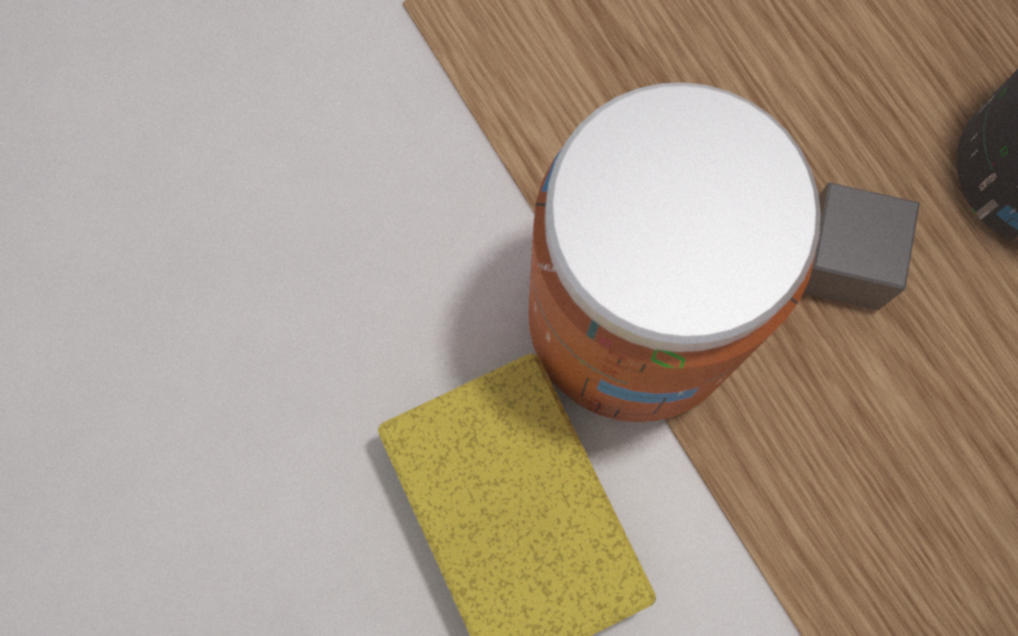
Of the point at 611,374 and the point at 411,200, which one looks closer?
the point at 611,374

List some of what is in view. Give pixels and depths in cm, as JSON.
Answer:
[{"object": "jar", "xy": [667, 248], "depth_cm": 32.6}, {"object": "block", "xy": [862, 246], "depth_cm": 43.3}]

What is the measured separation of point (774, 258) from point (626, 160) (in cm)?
5.0

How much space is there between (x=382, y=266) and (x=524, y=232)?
0.193 ft

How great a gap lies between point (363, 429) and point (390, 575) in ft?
0.185

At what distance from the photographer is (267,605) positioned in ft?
1.445

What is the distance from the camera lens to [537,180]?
475 millimetres

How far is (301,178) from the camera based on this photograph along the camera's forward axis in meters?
0.479

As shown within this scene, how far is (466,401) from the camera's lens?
1.408ft

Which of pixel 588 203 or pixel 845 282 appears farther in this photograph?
pixel 845 282

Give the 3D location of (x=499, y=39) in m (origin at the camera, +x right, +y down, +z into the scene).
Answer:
(-0.004, -0.116, 0.490)

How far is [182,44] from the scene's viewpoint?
49.2 cm

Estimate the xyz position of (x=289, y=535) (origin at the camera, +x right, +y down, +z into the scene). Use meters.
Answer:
(-0.083, 0.083, 0.446)

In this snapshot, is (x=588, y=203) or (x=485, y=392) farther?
(x=485, y=392)

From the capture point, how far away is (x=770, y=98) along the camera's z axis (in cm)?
48.3

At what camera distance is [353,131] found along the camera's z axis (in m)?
0.483

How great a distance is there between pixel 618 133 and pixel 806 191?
55 mm

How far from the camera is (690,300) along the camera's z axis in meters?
0.322
